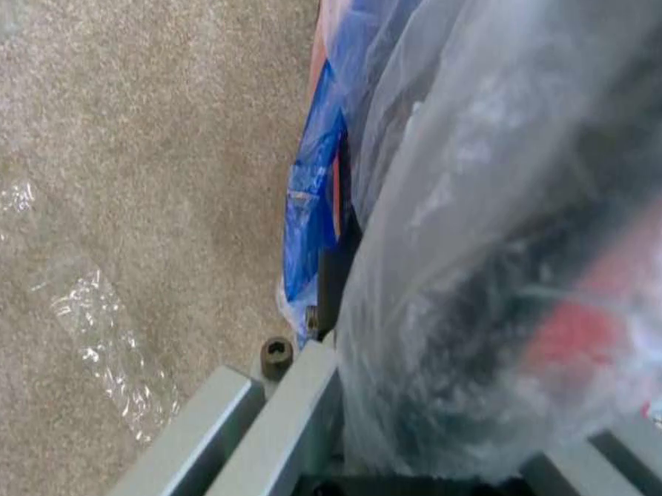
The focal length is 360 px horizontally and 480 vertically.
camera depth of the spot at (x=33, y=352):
10 inches
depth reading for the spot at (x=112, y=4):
11 inches
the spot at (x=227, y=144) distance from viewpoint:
12 inches
